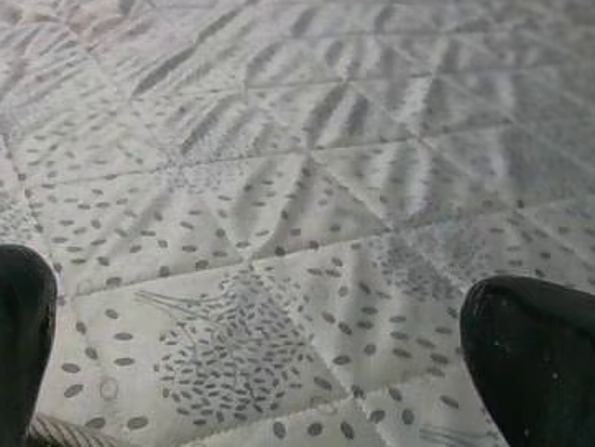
(1) What is the Euclidean distance between the surface at (124, 411) and the surface at (204, 234)? Roughly is fine. Tell me briefly.
Solution: Around 13 centimetres, point to point.
(2) Where along the depth axis is the surface at (204, 234), counting from the camera? Roughly is fine. Tell me briefly.
Solution: Estimated at 39 centimetres.
(3) Check whether the distance from the camera to the surface at (124, 411) exceeds 65 centimetres. Reply YES or NO.
Solution: NO
(4) For this image, determine the depth of the surface at (56, 184). Roughly is fine. Tell me briefly.
Solution: Close to 40 centimetres.
(5) Is it more than 60 centimetres from the camera to the surface at (319, 262)? Reply YES or NO.
Solution: NO
